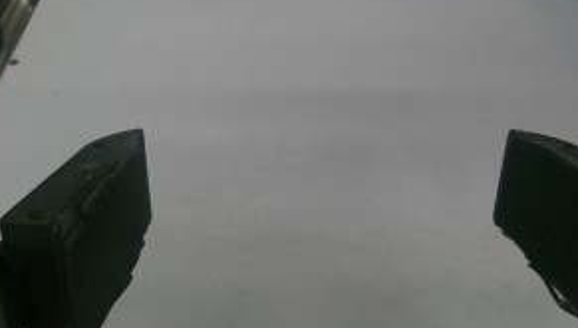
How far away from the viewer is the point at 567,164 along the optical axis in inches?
3.17

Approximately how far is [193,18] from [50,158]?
0.087 metres

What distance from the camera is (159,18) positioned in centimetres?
19.5

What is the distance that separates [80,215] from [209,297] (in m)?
0.069

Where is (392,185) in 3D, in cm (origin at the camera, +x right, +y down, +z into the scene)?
(3.5, 0.7, 14.7)

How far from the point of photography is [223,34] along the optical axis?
0.619ft

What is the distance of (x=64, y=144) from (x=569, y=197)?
6.18 inches

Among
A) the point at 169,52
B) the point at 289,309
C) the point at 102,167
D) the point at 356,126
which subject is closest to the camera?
the point at 102,167

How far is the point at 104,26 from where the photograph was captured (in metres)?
0.194

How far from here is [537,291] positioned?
0.128 meters

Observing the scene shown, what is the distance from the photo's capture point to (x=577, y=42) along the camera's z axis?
180mm

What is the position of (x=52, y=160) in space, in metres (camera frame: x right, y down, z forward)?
(-0.086, -0.001, 0.155)

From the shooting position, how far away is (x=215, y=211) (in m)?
0.143

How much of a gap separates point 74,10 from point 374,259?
178 millimetres

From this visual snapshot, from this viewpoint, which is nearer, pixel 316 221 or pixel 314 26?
pixel 316 221

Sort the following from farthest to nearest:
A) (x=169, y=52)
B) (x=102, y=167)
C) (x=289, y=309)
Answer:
(x=169, y=52)
(x=289, y=309)
(x=102, y=167)

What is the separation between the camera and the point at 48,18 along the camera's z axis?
0.650 ft

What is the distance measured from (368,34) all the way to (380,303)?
0.372 feet

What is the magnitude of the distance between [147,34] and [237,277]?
120mm

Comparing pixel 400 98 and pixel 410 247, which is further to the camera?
pixel 400 98

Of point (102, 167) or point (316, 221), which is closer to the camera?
point (102, 167)

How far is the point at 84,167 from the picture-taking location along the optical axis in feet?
0.252

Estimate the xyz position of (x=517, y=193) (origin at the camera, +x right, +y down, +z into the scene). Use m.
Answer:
(0.048, 0.006, 0.092)
